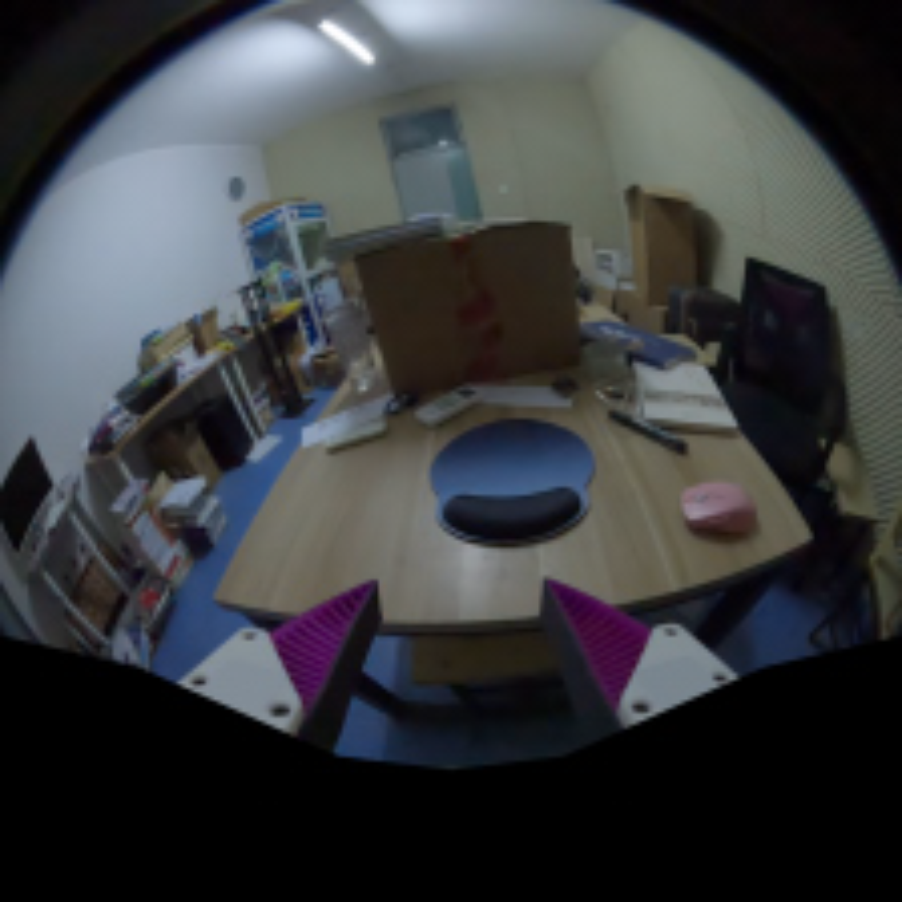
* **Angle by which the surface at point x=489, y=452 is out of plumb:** 89°
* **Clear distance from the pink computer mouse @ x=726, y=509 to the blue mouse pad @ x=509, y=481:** 115 millimetres
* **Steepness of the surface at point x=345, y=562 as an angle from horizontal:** 0°
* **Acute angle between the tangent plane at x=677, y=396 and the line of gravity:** 89°
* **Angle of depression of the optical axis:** 35°
